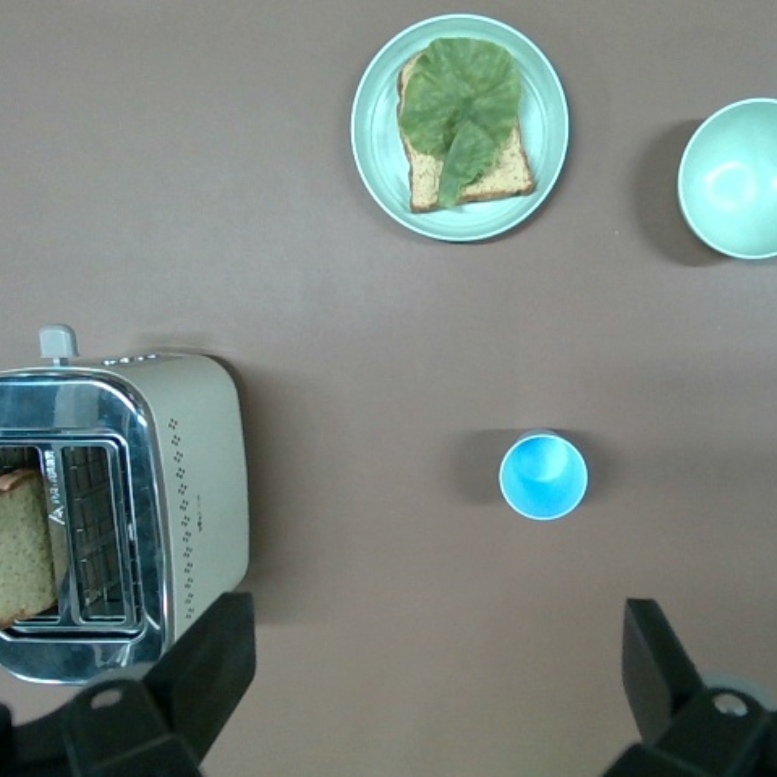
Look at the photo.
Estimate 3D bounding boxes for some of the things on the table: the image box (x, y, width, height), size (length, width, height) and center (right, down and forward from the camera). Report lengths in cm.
- mint green plate: [351, 15, 217, 226]; [19.7, 19.5, 2.1]; [6.7, -23.8, 58.3] cm
- blue cup: [499, 431, 89, 90]; [7.7, 7.1, 6.4]; [14.7, 8.2, 58.9] cm

